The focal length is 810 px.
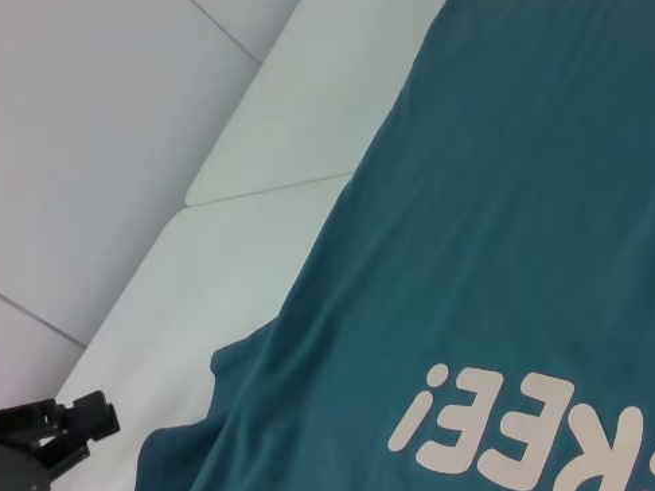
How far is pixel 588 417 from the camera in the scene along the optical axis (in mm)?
336

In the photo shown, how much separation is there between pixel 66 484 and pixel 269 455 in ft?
0.901

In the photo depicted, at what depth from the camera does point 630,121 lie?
0.423 meters

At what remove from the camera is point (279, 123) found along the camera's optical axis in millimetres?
812

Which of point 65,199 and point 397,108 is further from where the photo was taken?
point 65,199

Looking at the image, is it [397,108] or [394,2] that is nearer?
[397,108]

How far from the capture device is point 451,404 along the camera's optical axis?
1.310ft

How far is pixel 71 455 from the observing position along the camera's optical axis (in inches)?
21.78

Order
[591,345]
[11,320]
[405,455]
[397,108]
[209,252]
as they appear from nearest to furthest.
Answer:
[591,345] < [405,455] < [397,108] < [209,252] < [11,320]

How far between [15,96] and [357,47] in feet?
1.145

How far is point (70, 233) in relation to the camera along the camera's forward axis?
0.873m

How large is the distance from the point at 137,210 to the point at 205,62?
196 millimetres

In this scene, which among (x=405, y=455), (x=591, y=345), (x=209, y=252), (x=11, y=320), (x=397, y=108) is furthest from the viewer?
(x=11, y=320)

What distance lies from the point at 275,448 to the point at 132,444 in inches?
7.62

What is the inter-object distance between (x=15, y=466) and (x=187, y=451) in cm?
11.0

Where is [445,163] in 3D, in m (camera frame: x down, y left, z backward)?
(-0.054, -0.078, -0.532)

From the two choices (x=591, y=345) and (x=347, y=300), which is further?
(x=347, y=300)

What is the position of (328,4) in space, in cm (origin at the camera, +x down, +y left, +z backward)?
(-27.2, -0.2, -91.9)

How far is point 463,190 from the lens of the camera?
498 millimetres

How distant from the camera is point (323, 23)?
89.1cm

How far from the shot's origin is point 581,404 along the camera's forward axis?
0.343 metres

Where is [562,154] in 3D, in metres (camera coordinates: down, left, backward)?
(-0.051, -0.130, -0.448)

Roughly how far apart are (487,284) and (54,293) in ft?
1.871
